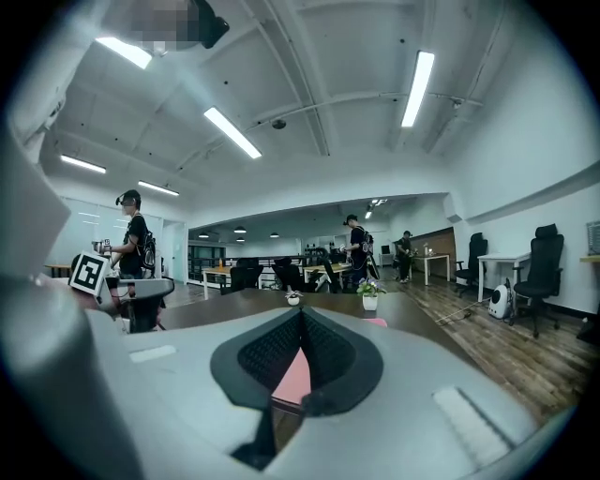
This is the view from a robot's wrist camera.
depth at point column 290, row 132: 2.45 m
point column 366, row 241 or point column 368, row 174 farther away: Point column 368, row 174
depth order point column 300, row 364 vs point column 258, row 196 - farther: Point column 258, row 196
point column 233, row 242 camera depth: 5.06 m
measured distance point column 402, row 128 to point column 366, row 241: 2.20 m
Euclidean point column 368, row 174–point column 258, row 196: 2.79 m
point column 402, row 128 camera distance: 1.83 m
